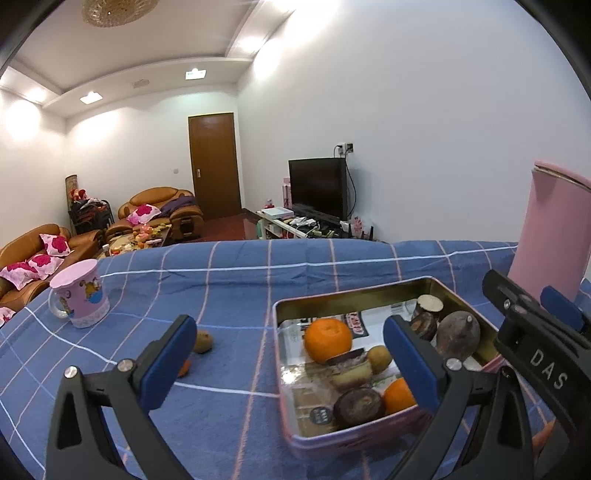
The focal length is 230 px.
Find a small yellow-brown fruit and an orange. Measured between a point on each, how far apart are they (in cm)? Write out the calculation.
Small yellow-brown fruit: at (378, 355), depth: about 17.6 cm
Orange: at (327, 339), depth: about 18.8 cm
Offset across the image: about 4.9 cm
Depth offset = 18.8 - 17.6 = 1.2 cm
Straight-line distance = sqrt(offset across the image^2 + depth offset^2) = sqrt(4.9^2 + 1.2^2) = 5.0 cm
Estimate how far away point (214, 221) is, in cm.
409.3
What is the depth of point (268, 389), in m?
0.17
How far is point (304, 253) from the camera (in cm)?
31.4
